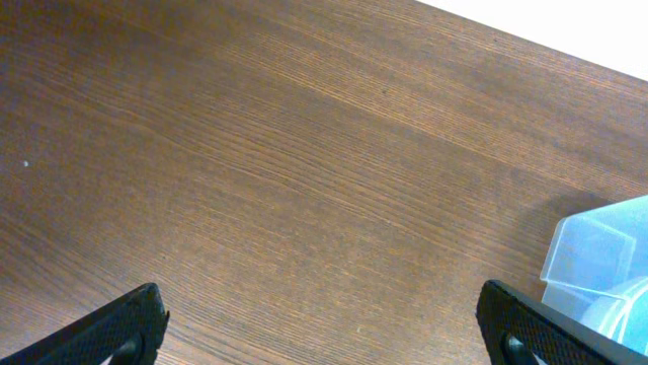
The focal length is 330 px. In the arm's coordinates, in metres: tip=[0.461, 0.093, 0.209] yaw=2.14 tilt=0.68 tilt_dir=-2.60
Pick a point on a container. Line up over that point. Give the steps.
Container: pixel (594, 270)
Spot straight below the gripper: (318, 272)
Offset right in the picture ≈ 0.260 m
Offset up in the picture ≈ 0.004 m
Picture right, in the arm's axes = (cos(yaw), sin(yaw)) = (cos(2.14), sin(2.14)) = (-0.539, 0.842)
Picture up, in the arm's axes = (-sin(yaw), cos(yaw)) = (-0.842, -0.539)
Move = offset right · picture right + offset up · picture up = 0.260 · (-0.539, 0.842) + 0.004 · (-0.842, -0.539) = (-0.144, 0.217) m
New position = tip + move = (0.461, 0.093) + (-0.144, 0.217) = (0.317, 0.310) m
Length of the move = √((-0.144)² + 0.217²) = 0.260 m
Lined up to begin with (within 0.02 m)? 0.260 ≥ 0.02, so no
